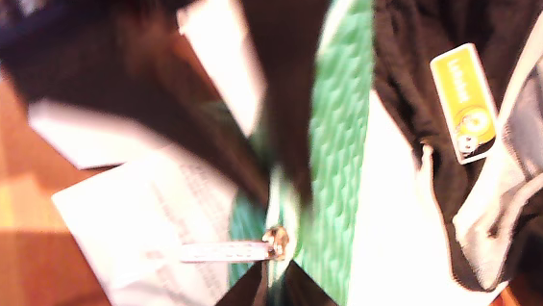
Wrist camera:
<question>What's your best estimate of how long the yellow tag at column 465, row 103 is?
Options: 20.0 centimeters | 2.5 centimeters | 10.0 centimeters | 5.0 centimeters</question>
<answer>10.0 centimeters</answer>
